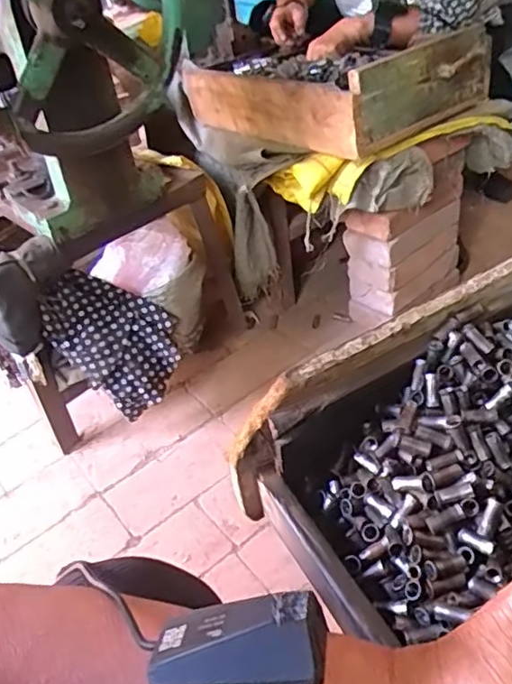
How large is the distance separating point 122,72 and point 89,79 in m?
0.343

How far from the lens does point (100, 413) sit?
1.131 meters

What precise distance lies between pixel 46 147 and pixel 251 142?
40.2cm

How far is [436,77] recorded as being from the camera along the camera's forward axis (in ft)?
3.044

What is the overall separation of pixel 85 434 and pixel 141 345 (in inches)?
9.52

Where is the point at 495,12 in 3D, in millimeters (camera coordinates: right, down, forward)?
(583, -802, 1395)

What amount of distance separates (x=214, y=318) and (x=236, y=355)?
0.291 feet

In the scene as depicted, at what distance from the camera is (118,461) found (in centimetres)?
104.6

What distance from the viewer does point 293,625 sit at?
0.738 feet

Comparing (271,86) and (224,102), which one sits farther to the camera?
(224,102)

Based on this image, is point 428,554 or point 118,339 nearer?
point 428,554

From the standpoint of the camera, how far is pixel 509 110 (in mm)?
1082

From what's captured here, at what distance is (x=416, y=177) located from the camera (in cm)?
99.5

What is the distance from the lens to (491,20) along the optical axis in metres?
1.398

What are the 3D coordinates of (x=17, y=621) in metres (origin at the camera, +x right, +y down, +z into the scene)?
(-0.112, 0.131, 0.283)

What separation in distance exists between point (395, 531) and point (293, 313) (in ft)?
2.990

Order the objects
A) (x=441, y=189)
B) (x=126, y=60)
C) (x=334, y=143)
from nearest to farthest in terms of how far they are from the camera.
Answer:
1. (x=126, y=60)
2. (x=334, y=143)
3. (x=441, y=189)

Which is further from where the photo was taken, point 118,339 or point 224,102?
point 224,102

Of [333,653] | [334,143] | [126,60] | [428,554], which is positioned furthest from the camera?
[334,143]

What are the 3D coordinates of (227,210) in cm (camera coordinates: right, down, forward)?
(-5.5, -25.8, 115.6)

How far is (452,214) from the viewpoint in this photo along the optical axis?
118.1 centimetres

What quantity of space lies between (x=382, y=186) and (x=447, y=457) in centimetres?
67.0

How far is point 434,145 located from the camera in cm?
102.2
